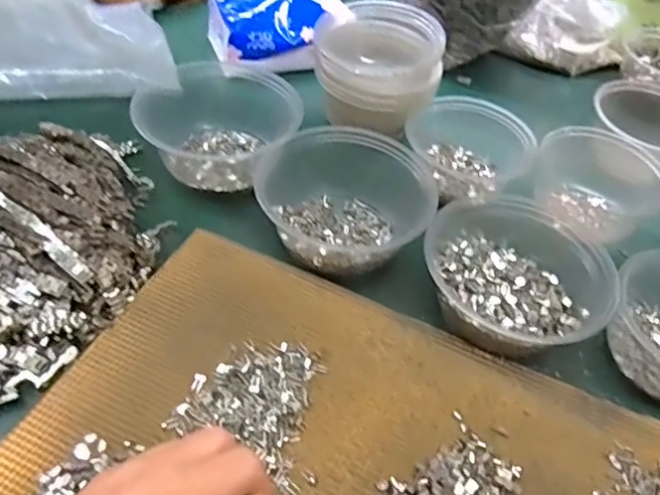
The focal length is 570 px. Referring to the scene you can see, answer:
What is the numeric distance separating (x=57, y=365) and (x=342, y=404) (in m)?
0.181

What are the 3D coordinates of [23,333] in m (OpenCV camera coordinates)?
(-0.191, 0.054, 0.362)

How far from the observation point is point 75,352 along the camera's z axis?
0.372 meters

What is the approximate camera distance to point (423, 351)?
396 mm

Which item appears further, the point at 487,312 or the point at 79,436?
the point at 487,312

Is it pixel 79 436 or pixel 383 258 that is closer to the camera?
pixel 79 436

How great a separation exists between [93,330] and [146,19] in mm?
363

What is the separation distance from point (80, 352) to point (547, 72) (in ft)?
1.977

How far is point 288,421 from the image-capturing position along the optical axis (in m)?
0.349

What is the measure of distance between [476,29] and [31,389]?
0.546 meters

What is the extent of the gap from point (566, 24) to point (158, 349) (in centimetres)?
62.3

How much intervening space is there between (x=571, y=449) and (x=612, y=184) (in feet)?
1.102

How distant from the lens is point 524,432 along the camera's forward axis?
0.362m

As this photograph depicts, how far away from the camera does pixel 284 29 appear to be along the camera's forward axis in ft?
1.930

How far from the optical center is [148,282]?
41.2cm

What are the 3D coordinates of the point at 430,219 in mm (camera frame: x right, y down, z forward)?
(74, -21, 408)

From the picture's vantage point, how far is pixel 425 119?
509 mm

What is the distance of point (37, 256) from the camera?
1.230 ft

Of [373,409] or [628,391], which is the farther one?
[628,391]

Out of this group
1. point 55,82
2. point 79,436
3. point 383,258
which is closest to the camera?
point 79,436

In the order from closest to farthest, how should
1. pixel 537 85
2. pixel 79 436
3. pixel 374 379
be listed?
pixel 79 436 < pixel 374 379 < pixel 537 85

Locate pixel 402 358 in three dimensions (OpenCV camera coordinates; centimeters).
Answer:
(5.0, 7.7, 39.1)

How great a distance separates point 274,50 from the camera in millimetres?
590
